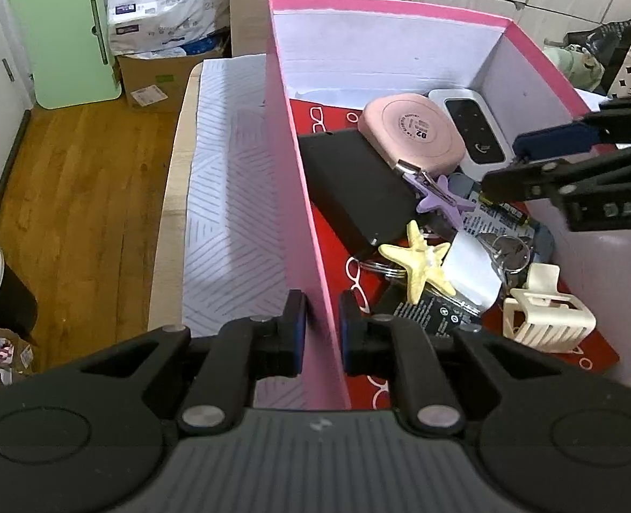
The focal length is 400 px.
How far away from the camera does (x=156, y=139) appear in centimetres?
124.7

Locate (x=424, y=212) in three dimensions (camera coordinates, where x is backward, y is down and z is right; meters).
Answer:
(-0.252, -0.027, 0.070)

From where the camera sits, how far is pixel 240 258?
251 mm

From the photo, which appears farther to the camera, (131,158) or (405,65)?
(131,158)

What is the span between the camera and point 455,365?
88 millimetres

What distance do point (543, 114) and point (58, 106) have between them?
1.654 metres

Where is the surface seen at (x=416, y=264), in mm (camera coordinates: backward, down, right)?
(-221, 5, 57)

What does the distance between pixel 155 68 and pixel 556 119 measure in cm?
124.2

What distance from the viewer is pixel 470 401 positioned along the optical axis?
0.077m

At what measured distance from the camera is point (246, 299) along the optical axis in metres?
0.238

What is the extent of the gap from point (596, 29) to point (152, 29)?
1.486 metres

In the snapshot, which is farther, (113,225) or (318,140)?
(113,225)

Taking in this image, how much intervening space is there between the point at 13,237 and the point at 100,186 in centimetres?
35.1

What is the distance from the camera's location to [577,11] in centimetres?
93.2

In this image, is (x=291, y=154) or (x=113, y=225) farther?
(x=113, y=225)

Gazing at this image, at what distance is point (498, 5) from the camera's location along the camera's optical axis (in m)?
0.927

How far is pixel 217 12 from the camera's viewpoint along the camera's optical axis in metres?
1.034
